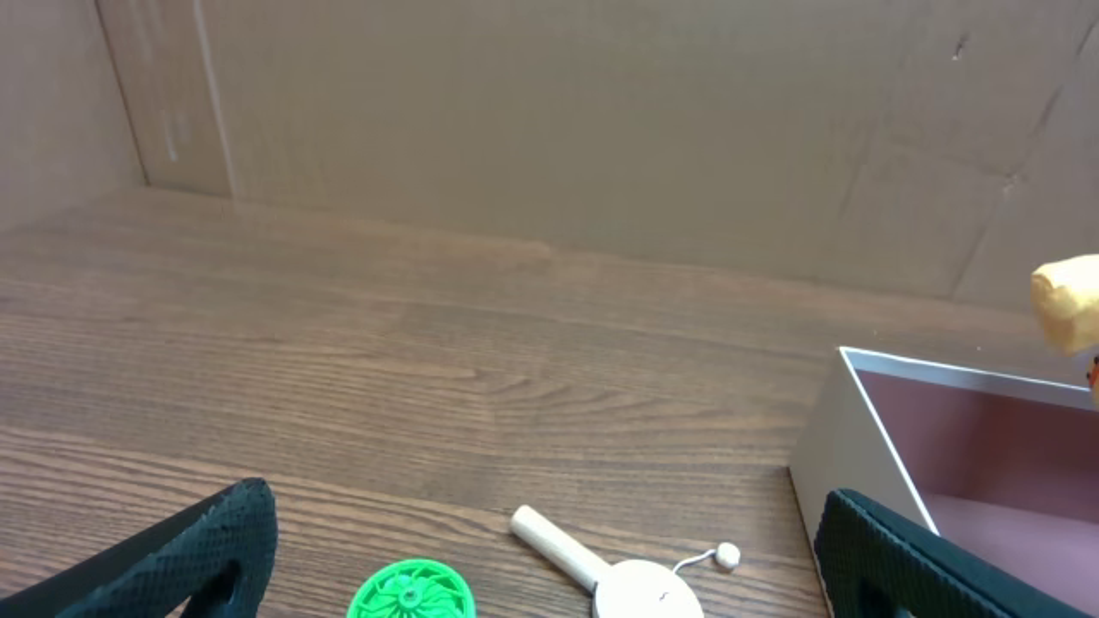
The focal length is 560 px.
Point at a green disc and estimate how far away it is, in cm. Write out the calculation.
Position in the image: (418, 589)
Edges: (361, 588), (467, 588)
Size in pixels = 467 - 361 = 106 px
True size ≈ 4.4 cm
Depth = focal length * true size / size in pixels = 560 * 4.4 / 106 = 23.2 cm
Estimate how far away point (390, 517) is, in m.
0.290
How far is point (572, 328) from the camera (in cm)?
47.4
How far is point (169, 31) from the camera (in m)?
0.551
